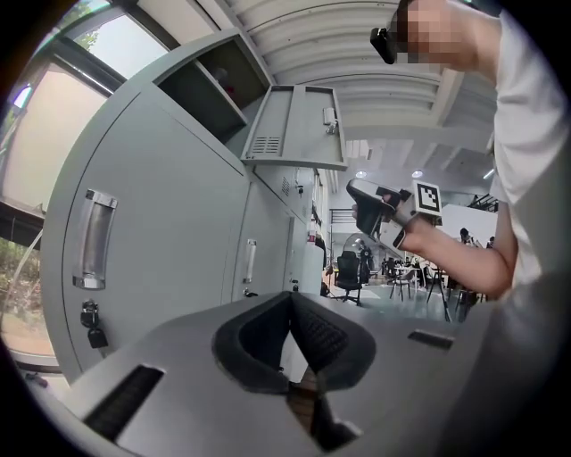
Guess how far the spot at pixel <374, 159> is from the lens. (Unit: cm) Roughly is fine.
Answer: 393 centimetres
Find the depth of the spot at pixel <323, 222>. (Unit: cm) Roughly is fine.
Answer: 537 centimetres
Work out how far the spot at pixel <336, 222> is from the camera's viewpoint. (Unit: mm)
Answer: 5653 millimetres
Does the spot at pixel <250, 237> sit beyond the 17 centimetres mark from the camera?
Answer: Yes
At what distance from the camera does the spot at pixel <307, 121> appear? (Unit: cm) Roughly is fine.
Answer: 34 centimetres
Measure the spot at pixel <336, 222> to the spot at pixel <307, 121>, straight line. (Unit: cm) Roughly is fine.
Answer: 572 centimetres
